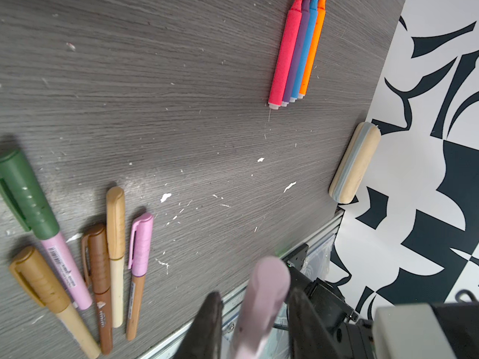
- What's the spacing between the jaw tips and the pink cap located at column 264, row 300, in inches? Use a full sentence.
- From the end effector fingertips to the pink cap located at column 264, row 300 it is 0.9 inches.
